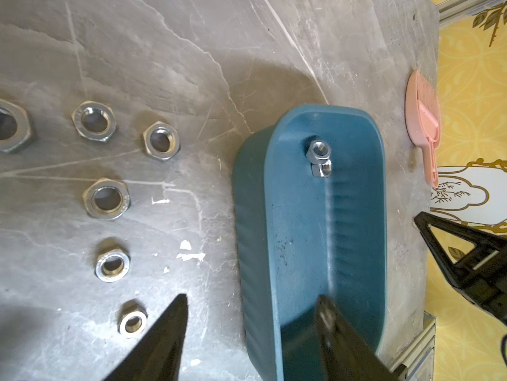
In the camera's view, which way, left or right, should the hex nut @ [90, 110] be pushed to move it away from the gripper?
left

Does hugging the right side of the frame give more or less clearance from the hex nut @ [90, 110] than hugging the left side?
more

